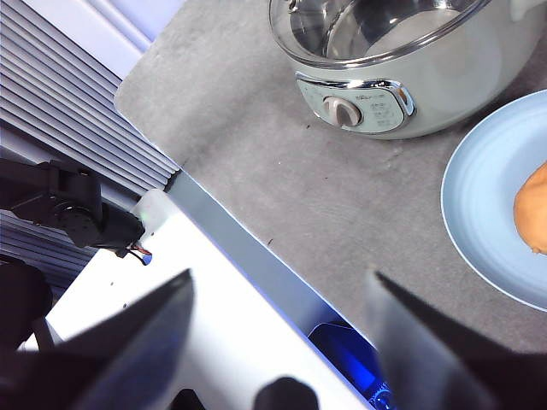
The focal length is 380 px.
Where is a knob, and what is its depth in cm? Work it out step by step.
Pixel: (343, 113)
Endpoints: (323, 104), (359, 122)
Size in pixels = sqrt((359 - 323)**2 + (122 - 104)**2) = 40 px
True size ~ 3.9 cm
Depth = focal length * true size / size in pixels = 380 * 3.9 / 40 = 37.0 cm
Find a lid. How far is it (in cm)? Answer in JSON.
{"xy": [323, 33], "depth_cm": 45.0}
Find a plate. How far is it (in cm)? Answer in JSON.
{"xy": [502, 151], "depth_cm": 35.9}
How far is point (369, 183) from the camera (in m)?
0.42
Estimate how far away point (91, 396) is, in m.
0.07
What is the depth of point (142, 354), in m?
0.09
